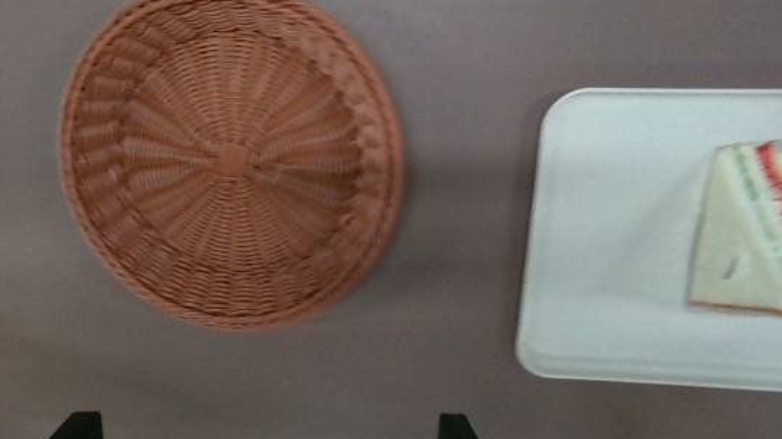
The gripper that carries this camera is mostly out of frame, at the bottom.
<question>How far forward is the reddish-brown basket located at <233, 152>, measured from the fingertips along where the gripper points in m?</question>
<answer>0.363 m</answer>
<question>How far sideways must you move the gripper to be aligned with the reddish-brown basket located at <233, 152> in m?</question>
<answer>0.061 m left</answer>
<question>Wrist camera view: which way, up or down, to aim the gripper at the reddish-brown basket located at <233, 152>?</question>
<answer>up</answer>
